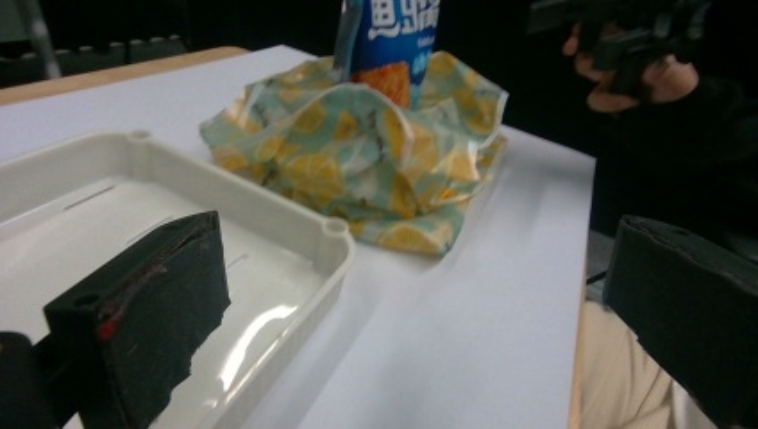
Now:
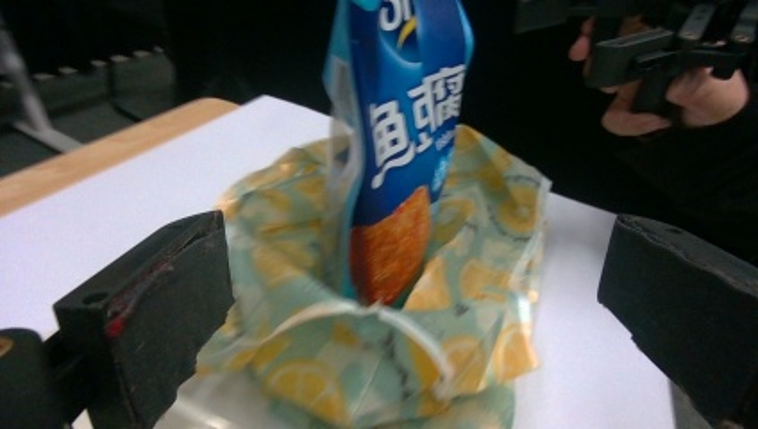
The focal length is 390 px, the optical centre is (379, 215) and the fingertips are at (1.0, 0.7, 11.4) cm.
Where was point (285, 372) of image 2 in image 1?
[298, 158]
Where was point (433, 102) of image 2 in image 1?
[416, 9]
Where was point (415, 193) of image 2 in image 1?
[399, 65]
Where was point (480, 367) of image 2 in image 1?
[434, 156]
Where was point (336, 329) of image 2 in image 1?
[338, 129]
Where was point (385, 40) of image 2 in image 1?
out of view
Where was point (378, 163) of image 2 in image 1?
[373, 23]
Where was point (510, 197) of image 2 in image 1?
[478, 110]
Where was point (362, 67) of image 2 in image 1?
out of view
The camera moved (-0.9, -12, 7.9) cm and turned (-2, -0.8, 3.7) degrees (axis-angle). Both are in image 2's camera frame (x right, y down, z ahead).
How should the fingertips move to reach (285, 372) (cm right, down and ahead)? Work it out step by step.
In image 1: (298, 158)
Lens distortion: small
Without the rotation = (298, 158) rotated by (2, 0.8, -3.7) degrees = (299, 149)
Disparity in y = 149 - 372 = -223 px
Pixels from centre = 149 - 215 = -66 px
Depth = (focal length × move down - pixels from centre × move ahead) / disparity = (390 × (-12) - (-66) × 7.9) / (-223) = (-4680 - (-521.4)) / (-223) = -4158.6 / (-223) = 18.6 cm
Right of the camera = (x - centre x) × depth / focal length = (285 - 379) × 18.6 / 390 = -4.5 cm
Down from the camera = (y - centre y) × depth / focal length = (372 - 215) × 18.6 / 390 = 7.5 cm
From the fingertips = (right, down, depth) - fingertips = (-4.5, 7.5, 18.6) - (1.0, 0.7, 11.4) = (-5.5, 6.8, 7.2) cm
Between the fingers? no
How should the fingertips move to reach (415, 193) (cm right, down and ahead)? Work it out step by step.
In image 1: (399, 65)
Lens distortion: small
Without the rotation = (399, 65) rotated by (2, 0.8, -3.7) degrees = (394, 48)
Disparity in y = 48 - 193 = -145 px
Pixels from centre = 48 - 215 = -167 px
Depth = (focal length × move down - pixels from centre × move ahead) / disparity = (390 × (-12) - (-167) × 7.9) / (-145) = (-4680 - (-1319.3)) / (-145) = -3360.7 / (-145) = 23.2 cm
Right of the camera = (x - centre x) × depth / focal length = (415 - 379) × 23.2 / 390 = 2.1 cm
Down from the camera = (y - centre y) × depth / focal length = (193 - 215) × 23.2 / 390 = -1.3 cm
From the fingertips = (right, down, depth) - fingertips = (2.1, -1.3, 23.2) - (1.0, 0.7, 11.4) = (1.1, -2.0, 11.8) cm
Between the fingers? no
